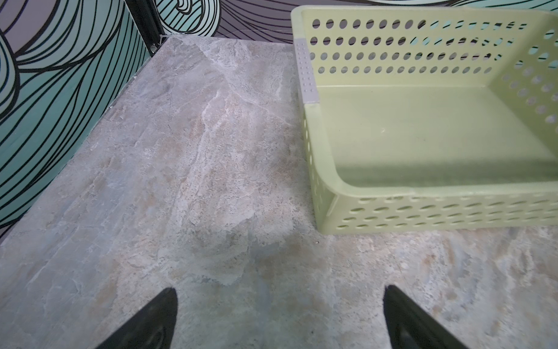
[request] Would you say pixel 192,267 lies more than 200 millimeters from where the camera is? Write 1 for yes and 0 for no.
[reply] 0
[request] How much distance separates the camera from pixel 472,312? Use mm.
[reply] Around 145 millimeters.
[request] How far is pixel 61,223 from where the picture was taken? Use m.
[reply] Around 0.175 meters.
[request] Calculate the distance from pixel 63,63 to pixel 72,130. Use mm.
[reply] Around 76 millimeters.
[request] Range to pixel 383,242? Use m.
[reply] Around 0.171 meters.
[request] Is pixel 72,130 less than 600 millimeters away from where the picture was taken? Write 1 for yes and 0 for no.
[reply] 1
